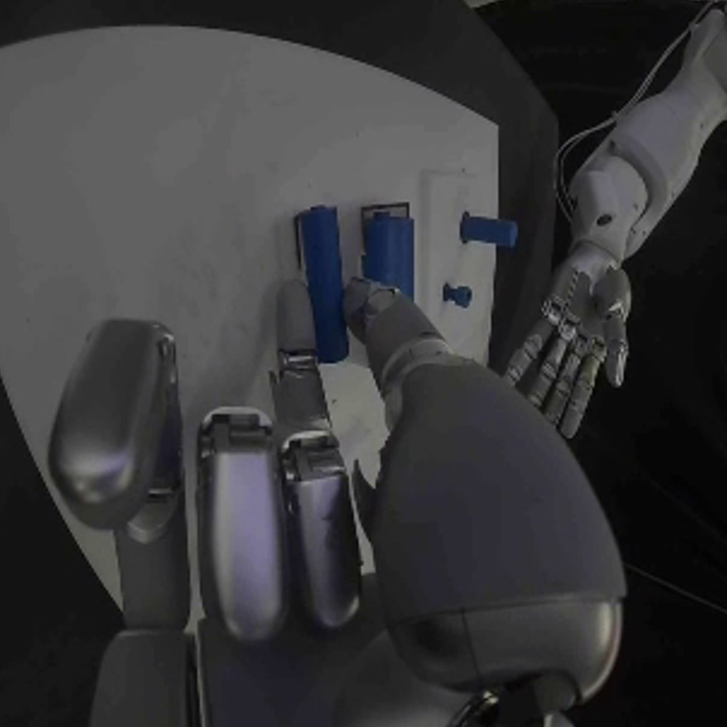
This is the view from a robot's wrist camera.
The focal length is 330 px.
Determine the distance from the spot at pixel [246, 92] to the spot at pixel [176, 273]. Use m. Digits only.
0.072
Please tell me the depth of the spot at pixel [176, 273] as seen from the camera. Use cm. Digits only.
11.6
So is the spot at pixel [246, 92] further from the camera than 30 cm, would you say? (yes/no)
No
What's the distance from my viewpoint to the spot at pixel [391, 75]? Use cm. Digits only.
18.3
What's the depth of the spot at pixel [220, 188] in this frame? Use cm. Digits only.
12.3
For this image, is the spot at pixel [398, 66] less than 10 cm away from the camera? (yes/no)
No
